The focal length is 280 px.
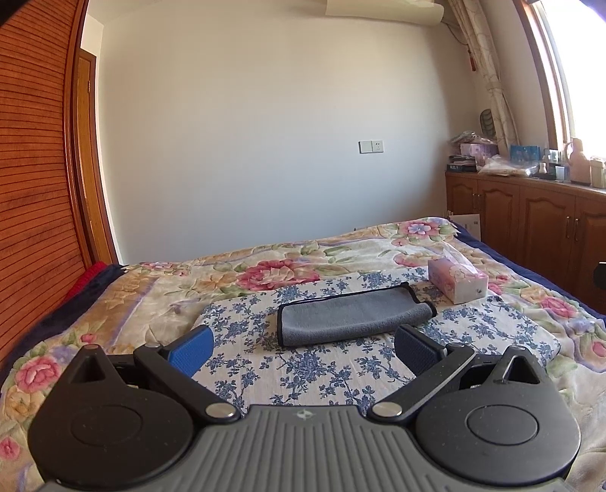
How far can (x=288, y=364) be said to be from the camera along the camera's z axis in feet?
1.44

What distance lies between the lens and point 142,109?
1516 millimetres

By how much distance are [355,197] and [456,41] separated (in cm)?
168.6

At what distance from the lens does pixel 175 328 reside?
63.3 cm

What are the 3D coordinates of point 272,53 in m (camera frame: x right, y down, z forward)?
(-0.232, -1.421, 1.517)

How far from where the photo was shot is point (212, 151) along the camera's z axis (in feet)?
5.56

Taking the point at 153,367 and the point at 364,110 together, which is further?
the point at 364,110

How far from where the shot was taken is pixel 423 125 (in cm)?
175.9

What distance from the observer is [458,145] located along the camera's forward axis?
173.8cm

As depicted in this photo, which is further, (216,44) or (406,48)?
(406,48)

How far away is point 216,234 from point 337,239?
1.04m

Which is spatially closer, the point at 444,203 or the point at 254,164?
the point at 254,164

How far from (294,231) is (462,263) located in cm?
144.9

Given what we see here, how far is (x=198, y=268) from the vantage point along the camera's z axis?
1.05 meters

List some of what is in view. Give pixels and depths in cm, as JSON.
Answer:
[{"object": "tissue box", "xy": [456, 281], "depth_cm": 52.9}, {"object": "folded grey towel", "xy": [350, 315], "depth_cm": 55.4}, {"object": "blue-flowered cloth", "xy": [303, 363], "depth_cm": 43.5}]

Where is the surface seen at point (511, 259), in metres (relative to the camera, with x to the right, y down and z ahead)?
(1.195, -0.016, 1.332)

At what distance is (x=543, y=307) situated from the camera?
48.9 centimetres

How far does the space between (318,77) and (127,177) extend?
150.4 centimetres
